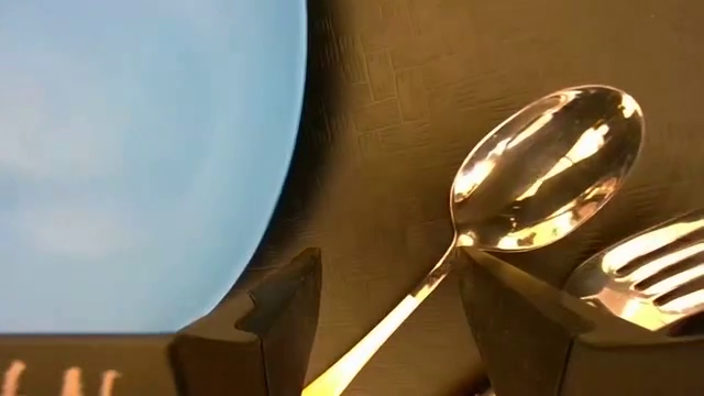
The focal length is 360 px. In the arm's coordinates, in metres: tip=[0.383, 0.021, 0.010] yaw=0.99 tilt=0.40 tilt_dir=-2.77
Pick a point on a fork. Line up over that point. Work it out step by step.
Fork: pixel (649, 270)
Spot straight below the gripper: (396, 255)
Offset right in the image: about 0.069 m
Offset up in the image: about 0.003 m
Image right, in the arm's axes = (cos(yaw), sin(yaw)) = (cos(0.99), sin(0.99)) = (0.549, 0.836)
Image up, in the arm's axes = (-sin(yaw), cos(yaw)) = (-0.836, 0.549)
Move = offset right * image right + offset up * image up = 0.069 * (0.549, 0.836) + 0.003 * (-0.836, 0.549) = (0.035, 0.059) m
Target = tip + move = (0.383, 0.021) + (0.035, 0.059) = (0.418, 0.080) m
Length of the move = sqrt(0.035^2 + 0.059^2) = 0.069 m
Already lined up (within 0.02 m)? 0.069 >= 0.02, so no
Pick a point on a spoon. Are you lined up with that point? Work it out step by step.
Spoon: pixel (526, 193)
Spot straight below the gripper: (396, 255)
Offset right in the image: about 0.037 m
Offset up in the image: about 0.023 m
Image right, in the arm's axes = (cos(yaw), sin(yaw)) = (cos(0.99), sin(0.99)) = (0.549, 0.836)
Image up, in the arm's axes = (-sin(yaw), cos(yaw)) = (-0.836, 0.549)
Move = offset right * image right + offset up * image up = 0.037 * (0.549, 0.836) + 0.023 * (-0.836, 0.549) = (0.001, 0.044) m
Target = tip + move = (0.383, 0.021) + (0.001, 0.044) = (0.384, 0.065) m
Length of the move = sqrt(0.001^2 + 0.044^2) = 0.044 m
Lined up (within 0.02 m)? 0.044 >= 0.02, so no
